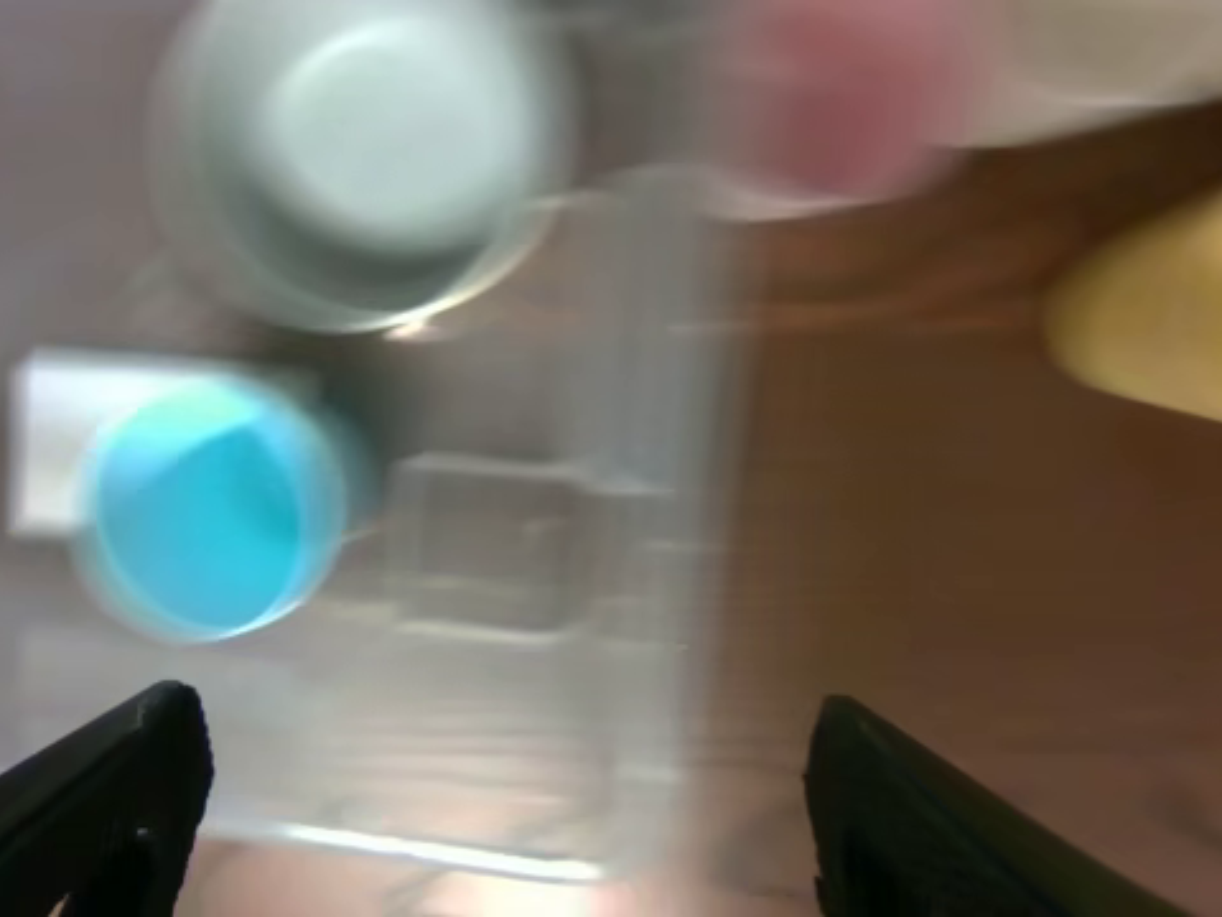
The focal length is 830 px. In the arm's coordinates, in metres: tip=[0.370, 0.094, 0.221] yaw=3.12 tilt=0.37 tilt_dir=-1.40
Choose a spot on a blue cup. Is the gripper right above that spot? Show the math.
Blue cup: at (207, 546)
Going straight down, the gripper lands at: (543, 507)
Offset right in the picture ≈ -0.112 m
Offset up in the picture ≈ -0.007 m
Picture right, in the arm's axes = (cos(yaw), sin(yaw)) = (cos(3.12), sin(3.12)) = (-1.000, 0.022)
Picture up, in the arm's axes = (-sin(yaw), cos(yaw)) = (-0.022, -1.000)
Move = offset right × picture right + offset up × picture up = -0.112 × (-1.000, 0.022) + (-0.007) × (-0.022, -1.000) = (0.112, 0.005) m
Goal = tip + move = (0.370, 0.094) + (0.112, 0.005) = (0.482, 0.099) m
Length of the move = √(0.112² + 0.005²) = 0.112 m
Lined up (within 0.02 m)? 0.112 ≥ 0.02, so no
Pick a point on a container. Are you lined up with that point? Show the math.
Container: at (449, 714)
Going straight down, the gripper lands at: (543, 507)
Offset right in the picture ≈ -0.038 m
Offset up in the picture ≈ -0.087 m
Picture right, in the arm's axes = (cos(yaw), sin(yaw)) = (cos(3.12), sin(3.12)) = (-1.000, 0.022)
Picture up, in the arm's axes = (-sin(yaw), cos(yaw)) = (-0.022, -1.000)
Move = offset right × picture right + offset up × picture up = -0.038 × (-1.000, 0.022) + (-0.087) × (-0.022, -1.000) = (0.040, 0.086) m
Goal = tip + move = (0.370, 0.094) + (0.040, 0.086) = (0.410, 0.180) m
Length of the move = √(0.040² + 0.086²) = 0.095 m
Lined up (within 0.02 m)? 0.095 ≥ 0.02, so no
